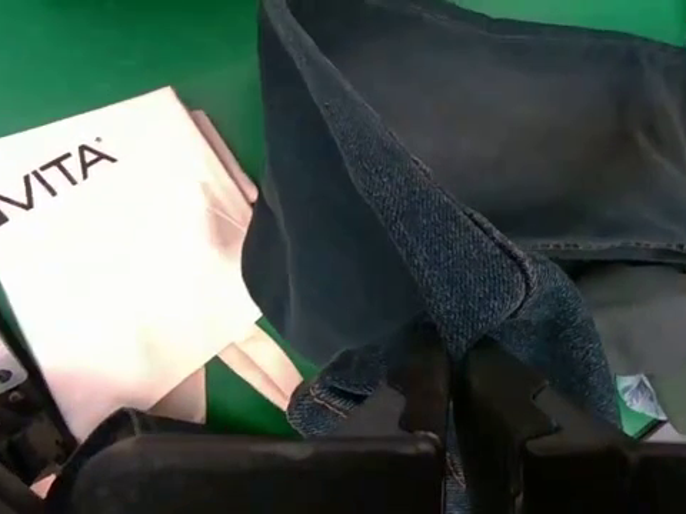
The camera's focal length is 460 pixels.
**Which of the surface at [548, 63] and the surface at [92, 410] is the camera farther from?**
surface at [548, 63]

**I want to know how far the surface at [217, 164] is from the camera. [centimetres]**
35.8

**Give me the depth of the surface at [192, 77]. [centimetres]**
35.9

**Distance, the surface at [92, 410] to the surface at [237, 379], in centimetres?**
10.1

**depth of the surface at [237, 379]
[centimetres]**
38.5

**How far are the surface at [112, 220] and the surface at [548, 63] from each other, in centimetres?**
40.2

